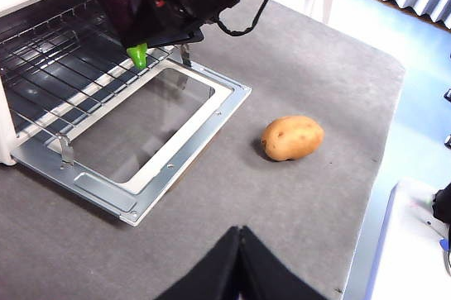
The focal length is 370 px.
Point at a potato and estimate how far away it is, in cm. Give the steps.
Position in the image: (292, 137)
Endpoints: (261, 140), (324, 134)
Apparent size = √((324 − 261)² + (140 − 134)²) = 63 px
Actual size ≈ 9.2 cm
Distance = focal length × actual size / apparent size = 370 × 9.2 / 63 = 54.0 cm
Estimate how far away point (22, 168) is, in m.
0.45
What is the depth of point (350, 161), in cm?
58.6
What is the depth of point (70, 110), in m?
0.47
